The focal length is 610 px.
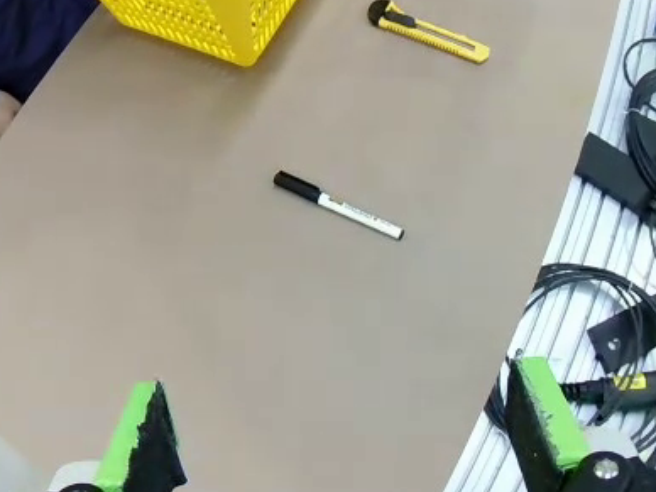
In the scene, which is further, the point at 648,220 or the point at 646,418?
the point at 648,220

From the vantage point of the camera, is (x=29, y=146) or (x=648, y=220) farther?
(x=648, y=220)

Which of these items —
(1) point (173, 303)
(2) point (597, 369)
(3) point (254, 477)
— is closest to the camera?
(3) point (254, 477)

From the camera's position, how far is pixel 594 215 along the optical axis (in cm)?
72.8

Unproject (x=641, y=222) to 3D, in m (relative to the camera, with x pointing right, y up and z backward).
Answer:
(0.407, 0.024, -0.724)

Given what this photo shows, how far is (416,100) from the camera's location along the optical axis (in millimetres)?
626

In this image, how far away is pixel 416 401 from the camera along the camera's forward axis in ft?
1.745

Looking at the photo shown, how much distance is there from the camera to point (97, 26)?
0.682 meters

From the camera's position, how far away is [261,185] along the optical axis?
60.4 cm

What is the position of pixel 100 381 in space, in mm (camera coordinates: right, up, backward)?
(-216, -132, -551)

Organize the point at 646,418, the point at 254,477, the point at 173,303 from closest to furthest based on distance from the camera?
the point at 254,477, the point at 173,303, the point at 646,418

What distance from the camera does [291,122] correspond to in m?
0.625

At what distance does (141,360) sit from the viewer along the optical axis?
556 mm

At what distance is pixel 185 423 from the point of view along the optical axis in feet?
1.759

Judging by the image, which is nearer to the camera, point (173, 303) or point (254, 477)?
point (254, 477)

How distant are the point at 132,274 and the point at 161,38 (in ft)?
0.935

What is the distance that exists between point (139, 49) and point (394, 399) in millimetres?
479

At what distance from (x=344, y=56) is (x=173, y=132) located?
203mm

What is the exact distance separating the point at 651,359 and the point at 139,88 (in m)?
0.678

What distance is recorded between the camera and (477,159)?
0.601 metres

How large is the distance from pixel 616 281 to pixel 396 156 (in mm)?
308

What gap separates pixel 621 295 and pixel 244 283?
0.443 metres

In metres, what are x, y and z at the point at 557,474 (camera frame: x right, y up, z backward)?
(0.042, -0.043, -0.103)
